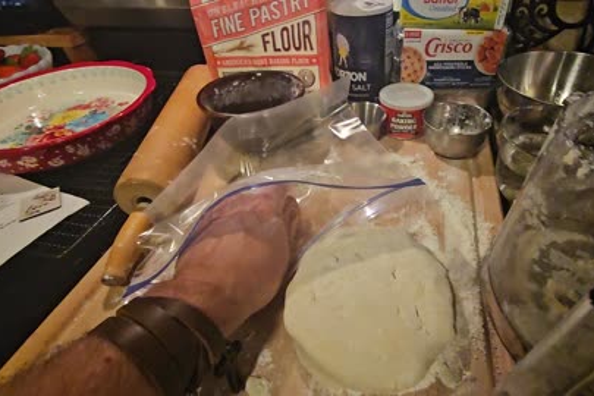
The depth of the rolling pin handle @ 125,251 is 488 mm.
The depth of the paper card @ 40,204 is 568 mm.
The depth of the wooden rolling pin @ 157,167 is 543 mm.
The depth of the metal mixing bowl @ 561,79 is 676 mm.
To grasp the rolling pin handle @ 125,251, the gripper must open about 29 mm.
The wooden rolling pin @ 157,167 is approximately 52 mm in width.
